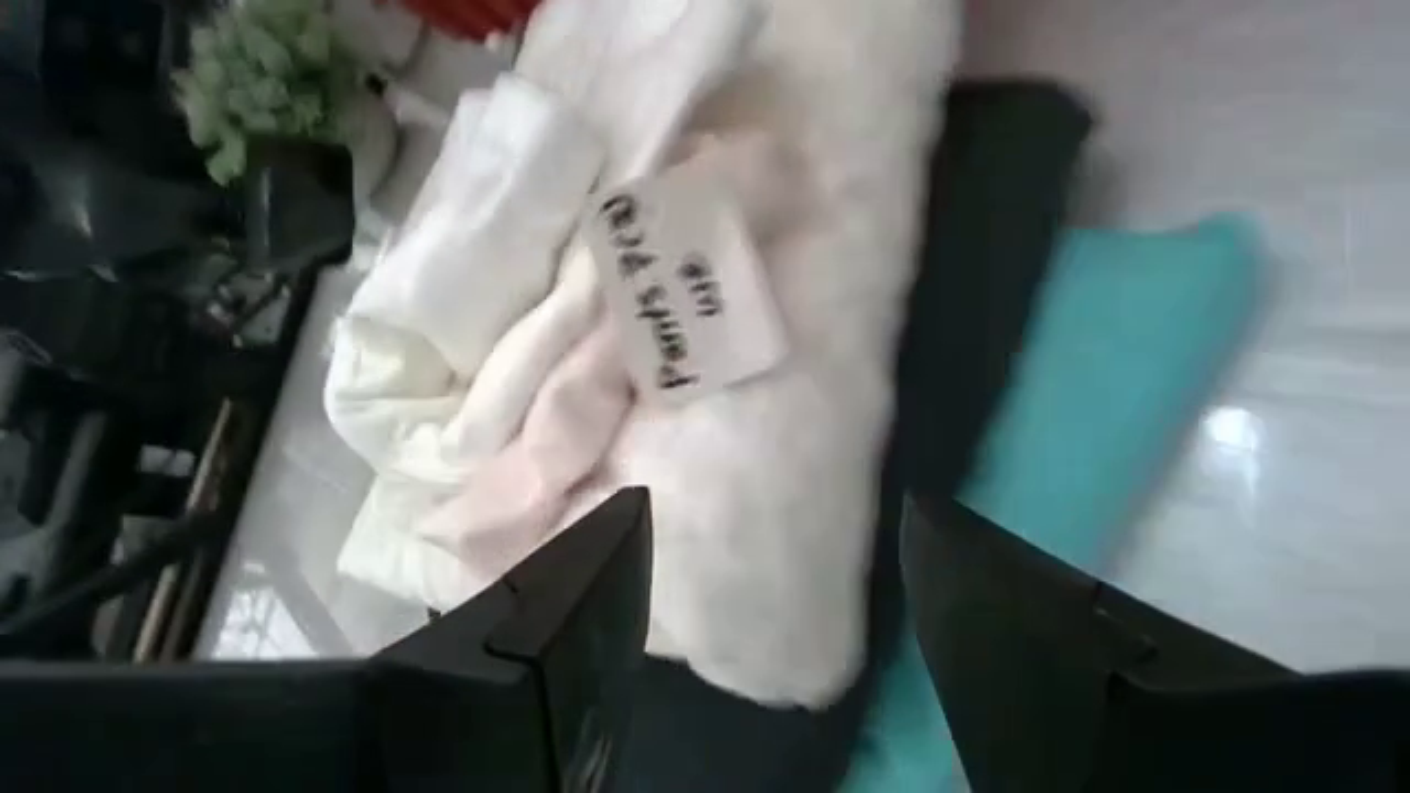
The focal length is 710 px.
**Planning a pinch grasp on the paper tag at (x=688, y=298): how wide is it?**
3.8 cm

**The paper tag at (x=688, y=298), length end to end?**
5.7 cm

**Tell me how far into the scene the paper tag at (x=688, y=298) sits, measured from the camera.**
18.0 cm

